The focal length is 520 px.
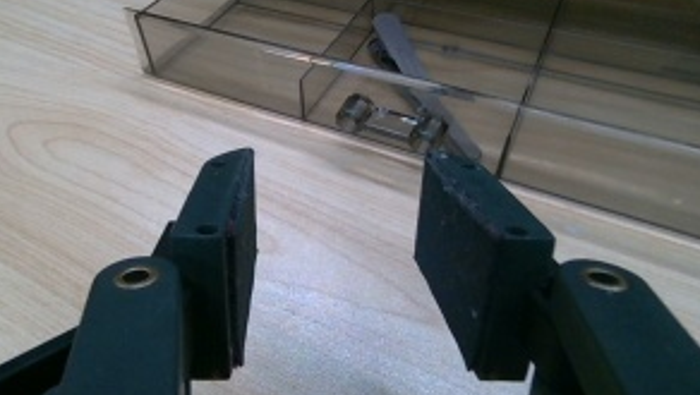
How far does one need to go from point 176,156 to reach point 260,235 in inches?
1.95

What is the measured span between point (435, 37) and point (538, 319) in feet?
0.602

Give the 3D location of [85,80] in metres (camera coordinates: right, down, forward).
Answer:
(-0.115, -0.051, 0.213)

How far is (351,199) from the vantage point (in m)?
0.168

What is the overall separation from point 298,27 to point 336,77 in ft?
0.272

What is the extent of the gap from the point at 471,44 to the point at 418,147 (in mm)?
87

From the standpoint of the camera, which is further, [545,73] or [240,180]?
[545,73]

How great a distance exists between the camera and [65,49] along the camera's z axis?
0.759ft

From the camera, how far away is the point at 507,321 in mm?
79

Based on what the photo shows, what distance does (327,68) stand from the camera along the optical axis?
0.171 m

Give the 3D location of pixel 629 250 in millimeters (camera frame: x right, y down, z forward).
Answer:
(79, 15, 157)

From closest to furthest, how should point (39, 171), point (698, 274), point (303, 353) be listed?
point (303, 353) < point (698, 274) < point (39, 171)

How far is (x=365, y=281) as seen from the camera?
147mm

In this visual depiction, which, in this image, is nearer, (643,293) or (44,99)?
(643,293)

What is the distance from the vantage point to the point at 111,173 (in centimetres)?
17.4

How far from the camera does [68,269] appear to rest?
14.7cm

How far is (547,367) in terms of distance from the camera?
73 mm

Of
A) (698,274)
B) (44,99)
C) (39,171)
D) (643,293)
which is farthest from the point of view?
(44,99)

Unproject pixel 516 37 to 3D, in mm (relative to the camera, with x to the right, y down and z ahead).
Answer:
(73, -71, 235)

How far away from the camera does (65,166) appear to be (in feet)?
0.579

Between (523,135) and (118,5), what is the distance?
0.711 feet
